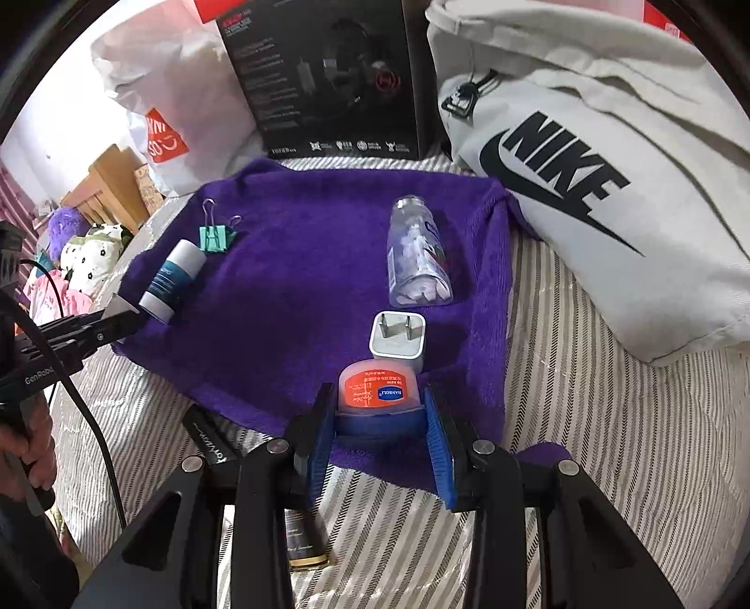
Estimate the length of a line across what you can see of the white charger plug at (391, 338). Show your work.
True size ≈ 2.8 cm
Opposite edges: (370, 336), (424, 343)
Size in pixels = √((424 − 370)² + (343 − 336)²) = 54 px
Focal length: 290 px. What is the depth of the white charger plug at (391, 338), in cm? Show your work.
Depth = focal length × true size ÷ size in pixels = 290 × 2.8 ÷ 54 = 15.0 cm
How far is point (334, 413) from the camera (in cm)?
10.2
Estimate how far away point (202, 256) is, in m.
0.23
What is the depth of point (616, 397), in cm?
13.6
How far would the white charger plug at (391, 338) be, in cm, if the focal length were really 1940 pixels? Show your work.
Depth = focal length × true size ÷ size in pixels = 1940 × 2.8 ÷ 54 = 100.6 cm
